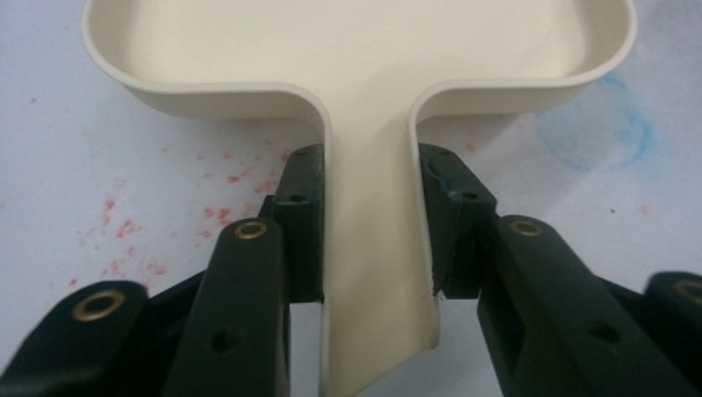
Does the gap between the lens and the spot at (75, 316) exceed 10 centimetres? no
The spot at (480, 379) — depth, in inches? about 5.1 inches
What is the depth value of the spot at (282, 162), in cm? about 15.6 centimetres
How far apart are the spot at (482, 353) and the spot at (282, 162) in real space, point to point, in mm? about 109 millimetres
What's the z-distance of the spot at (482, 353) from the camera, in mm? about 131 millimetres
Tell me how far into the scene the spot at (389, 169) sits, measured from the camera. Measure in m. about 0.103 metres
